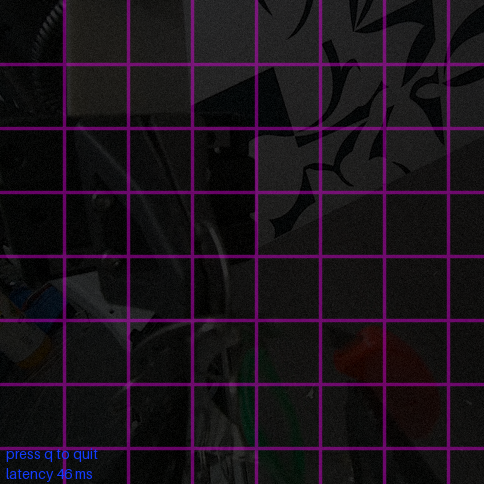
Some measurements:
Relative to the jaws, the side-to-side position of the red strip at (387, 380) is 3.4 centimeters to the right.
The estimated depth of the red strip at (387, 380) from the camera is 9.2 centimeters.
